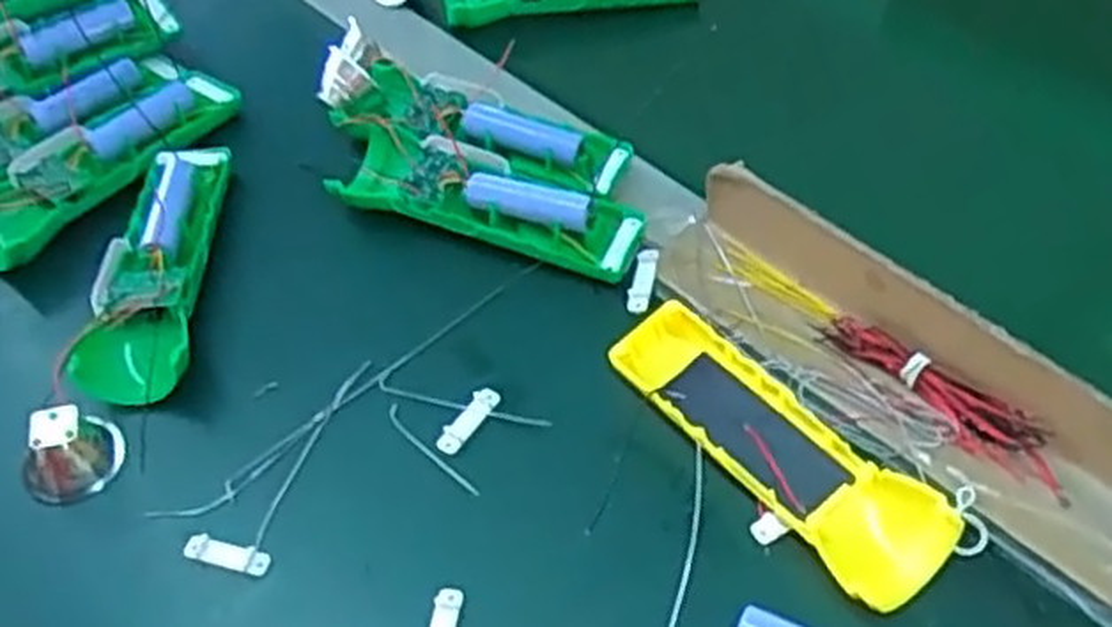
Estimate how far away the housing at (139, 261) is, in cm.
55.2
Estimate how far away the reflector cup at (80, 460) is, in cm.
48.9
